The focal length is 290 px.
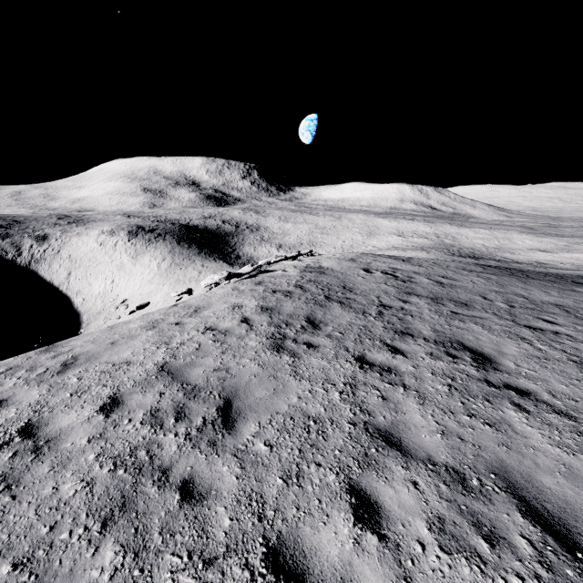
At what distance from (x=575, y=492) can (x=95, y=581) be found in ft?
17.2

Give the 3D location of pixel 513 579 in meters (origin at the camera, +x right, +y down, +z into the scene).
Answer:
(2.03, 2.64, 2.67)

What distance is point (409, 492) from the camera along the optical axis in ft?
11.4

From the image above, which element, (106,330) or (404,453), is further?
(106,330)

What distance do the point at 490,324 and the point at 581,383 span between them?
295 cm

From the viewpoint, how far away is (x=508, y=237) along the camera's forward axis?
76.1m

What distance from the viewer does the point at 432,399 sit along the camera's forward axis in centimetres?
515

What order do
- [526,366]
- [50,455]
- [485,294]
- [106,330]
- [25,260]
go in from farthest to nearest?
[25,260] → [485,294] → [106,330] → [526,366] → [50,455]

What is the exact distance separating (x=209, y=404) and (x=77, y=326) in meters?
61.2

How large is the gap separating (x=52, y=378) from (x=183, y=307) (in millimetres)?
4986

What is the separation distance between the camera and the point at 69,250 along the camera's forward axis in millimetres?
67062

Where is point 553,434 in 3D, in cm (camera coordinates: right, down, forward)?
(396, 217, 441)

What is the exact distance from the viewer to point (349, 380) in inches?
223

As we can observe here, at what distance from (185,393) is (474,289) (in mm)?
12151

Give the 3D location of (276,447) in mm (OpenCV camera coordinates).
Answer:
(-209, 2169, 4047)

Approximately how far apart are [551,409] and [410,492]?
11.2ft

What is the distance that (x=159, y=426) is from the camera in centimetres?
437

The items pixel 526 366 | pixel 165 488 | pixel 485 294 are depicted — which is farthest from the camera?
pixel 485 294

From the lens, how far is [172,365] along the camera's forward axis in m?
6.00

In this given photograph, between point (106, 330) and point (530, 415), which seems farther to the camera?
point (106, 330)

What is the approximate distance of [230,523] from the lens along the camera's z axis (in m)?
3.08

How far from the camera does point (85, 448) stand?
3943mm

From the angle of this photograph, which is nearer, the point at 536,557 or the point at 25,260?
the point at 536,557
